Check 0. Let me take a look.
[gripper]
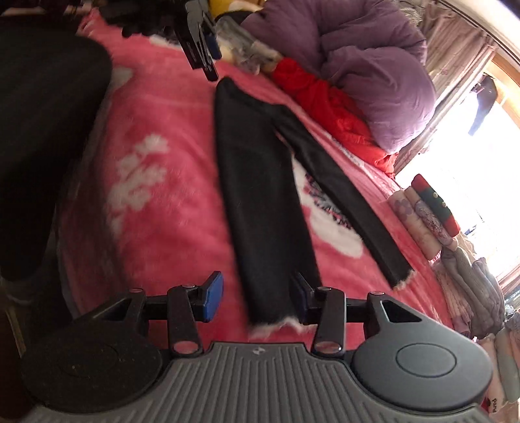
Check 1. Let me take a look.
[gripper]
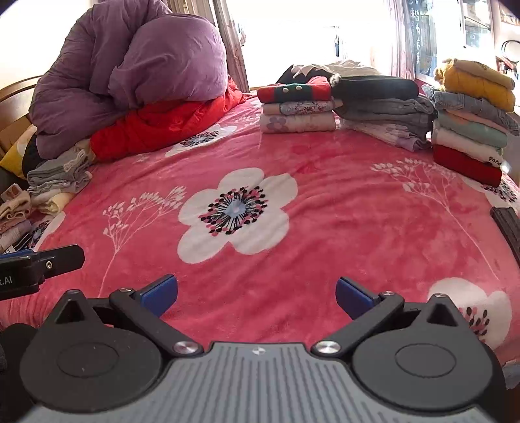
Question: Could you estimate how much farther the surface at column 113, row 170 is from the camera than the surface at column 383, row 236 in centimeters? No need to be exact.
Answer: About 32 cm

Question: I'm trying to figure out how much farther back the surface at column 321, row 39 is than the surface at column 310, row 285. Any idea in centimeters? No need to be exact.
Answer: About 226 cm

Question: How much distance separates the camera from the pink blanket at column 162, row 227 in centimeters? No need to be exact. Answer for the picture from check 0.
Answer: About 16 cm

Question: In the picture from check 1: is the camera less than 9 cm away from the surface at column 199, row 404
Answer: Yes

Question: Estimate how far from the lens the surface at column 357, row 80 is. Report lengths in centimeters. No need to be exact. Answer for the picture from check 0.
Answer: About 64 cm

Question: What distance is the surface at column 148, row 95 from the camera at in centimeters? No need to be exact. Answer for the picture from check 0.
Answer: About 25 cm

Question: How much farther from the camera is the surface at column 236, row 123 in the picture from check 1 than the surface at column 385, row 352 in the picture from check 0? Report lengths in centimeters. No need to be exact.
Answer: 70 cm

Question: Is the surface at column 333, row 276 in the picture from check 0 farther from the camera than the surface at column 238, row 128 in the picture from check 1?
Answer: No

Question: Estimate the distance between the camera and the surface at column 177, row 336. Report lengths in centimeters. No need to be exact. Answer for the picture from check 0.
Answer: About 6 cm

